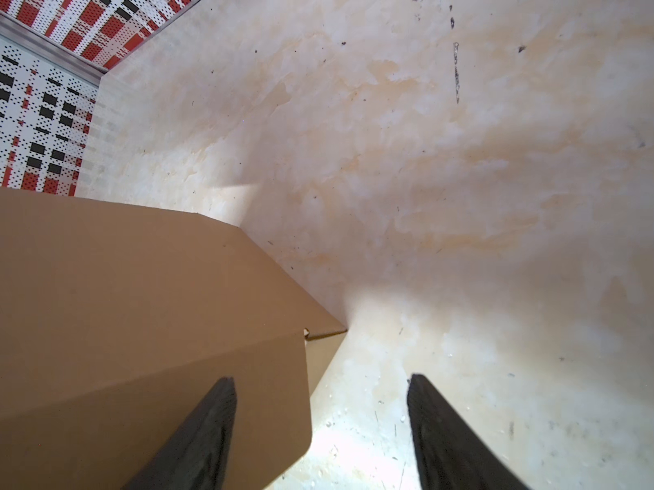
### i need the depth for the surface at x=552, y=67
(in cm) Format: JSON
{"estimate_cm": 15.4}

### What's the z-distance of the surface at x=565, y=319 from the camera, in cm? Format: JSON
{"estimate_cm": 13.7}

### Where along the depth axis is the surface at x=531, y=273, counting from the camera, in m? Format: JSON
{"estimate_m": 0.146}

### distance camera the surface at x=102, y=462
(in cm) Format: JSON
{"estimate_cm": 7.5}

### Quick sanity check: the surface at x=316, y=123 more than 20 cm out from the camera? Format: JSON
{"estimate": true}

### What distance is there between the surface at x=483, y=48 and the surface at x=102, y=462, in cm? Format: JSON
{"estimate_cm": 25.6}

